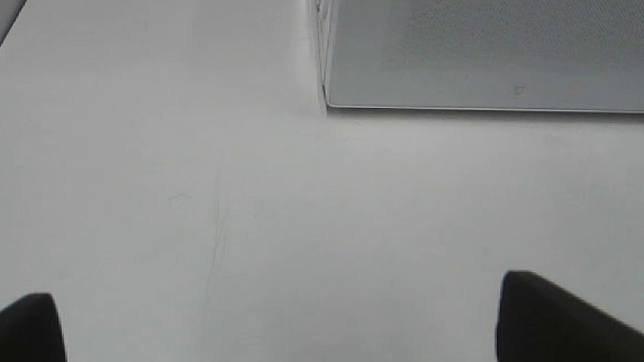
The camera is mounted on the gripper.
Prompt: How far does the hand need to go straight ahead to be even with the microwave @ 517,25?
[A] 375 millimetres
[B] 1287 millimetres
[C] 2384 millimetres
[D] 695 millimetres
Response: [A] 375 millimetres

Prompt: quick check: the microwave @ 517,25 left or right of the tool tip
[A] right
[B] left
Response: [A] right

